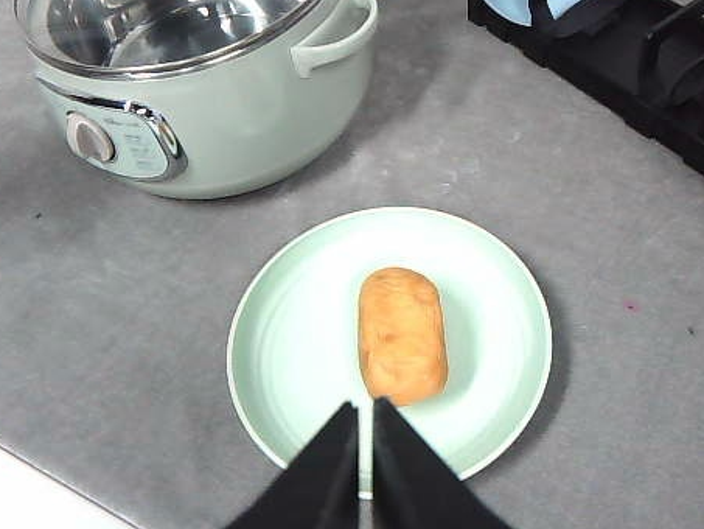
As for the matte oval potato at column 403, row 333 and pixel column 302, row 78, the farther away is pixel column 302, row 78.
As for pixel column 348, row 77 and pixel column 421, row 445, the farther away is pixel column 348, row 77.
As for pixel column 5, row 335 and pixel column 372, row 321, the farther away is pixel column 5, row 335.
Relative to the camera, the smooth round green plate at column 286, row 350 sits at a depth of 0.456 metres.
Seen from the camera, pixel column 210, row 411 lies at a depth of 0.448 metres.
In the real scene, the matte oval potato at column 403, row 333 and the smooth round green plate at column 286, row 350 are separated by 0.094 metres, point to point.
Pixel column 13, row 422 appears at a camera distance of 0.466 metres.
